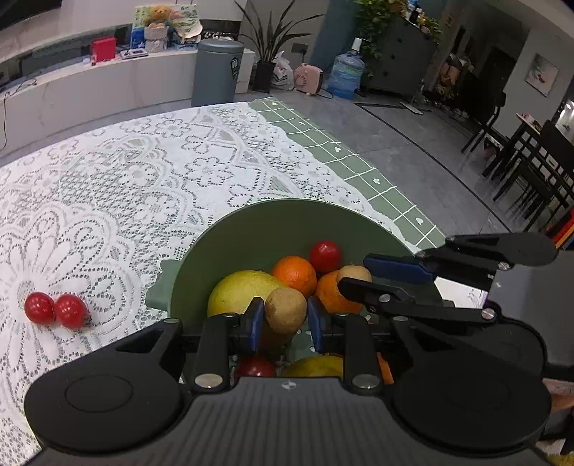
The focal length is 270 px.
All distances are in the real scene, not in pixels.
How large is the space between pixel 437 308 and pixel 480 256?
0.061 metres

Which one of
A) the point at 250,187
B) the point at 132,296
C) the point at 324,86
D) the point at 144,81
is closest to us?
the point at 132,296

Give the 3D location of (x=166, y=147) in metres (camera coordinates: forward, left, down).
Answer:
(0.358, 0.183, -0.139)

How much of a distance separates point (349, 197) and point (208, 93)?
1240 millimetres

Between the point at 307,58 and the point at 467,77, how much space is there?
3.671 m

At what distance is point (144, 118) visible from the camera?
39.9cm

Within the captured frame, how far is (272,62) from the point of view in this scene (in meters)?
1.576

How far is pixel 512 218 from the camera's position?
5.480 feet

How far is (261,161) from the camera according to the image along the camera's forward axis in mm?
383

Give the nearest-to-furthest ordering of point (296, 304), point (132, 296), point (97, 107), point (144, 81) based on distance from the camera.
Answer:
point (296, 304)
point (132, 296)
point (97, 107)
point (144, 81)

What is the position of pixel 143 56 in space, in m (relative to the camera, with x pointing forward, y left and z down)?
(1.012, 0.766, -0.966)

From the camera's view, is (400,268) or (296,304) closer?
(296,304)

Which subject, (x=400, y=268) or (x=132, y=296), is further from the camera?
(x=132, y=296)

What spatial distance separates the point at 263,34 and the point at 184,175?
1.727m

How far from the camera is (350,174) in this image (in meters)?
0.425

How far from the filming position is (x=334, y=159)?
1.461 feet

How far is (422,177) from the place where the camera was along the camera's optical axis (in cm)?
149.0

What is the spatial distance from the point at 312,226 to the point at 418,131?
246.1 cm

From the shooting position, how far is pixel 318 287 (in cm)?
22.9

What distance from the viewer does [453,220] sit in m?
1.288

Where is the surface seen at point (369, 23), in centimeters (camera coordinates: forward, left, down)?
(174.4, -72.8, -193.9)

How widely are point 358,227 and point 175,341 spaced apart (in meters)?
0.185

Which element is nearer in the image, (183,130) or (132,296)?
(132,296)
